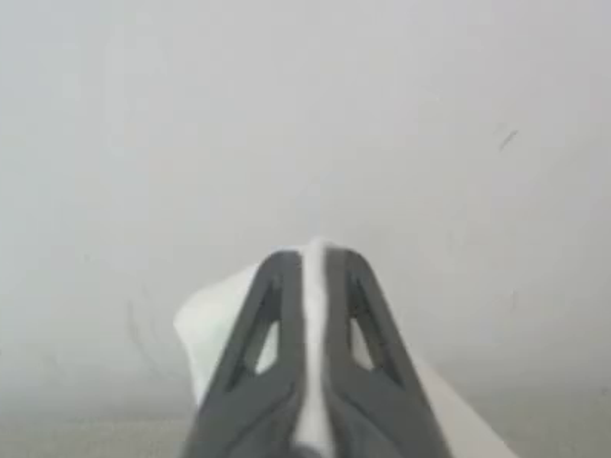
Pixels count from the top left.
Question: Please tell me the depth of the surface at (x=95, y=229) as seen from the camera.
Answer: 0.488 meters

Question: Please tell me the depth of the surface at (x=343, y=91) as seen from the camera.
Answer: 0.444 meters

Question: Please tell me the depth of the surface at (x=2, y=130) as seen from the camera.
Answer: 0.445 meters

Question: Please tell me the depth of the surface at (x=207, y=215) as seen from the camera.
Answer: 0.488 meters

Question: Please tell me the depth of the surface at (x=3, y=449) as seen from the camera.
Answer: 0.377 meters

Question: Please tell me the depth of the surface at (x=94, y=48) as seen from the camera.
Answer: 0.420 meters

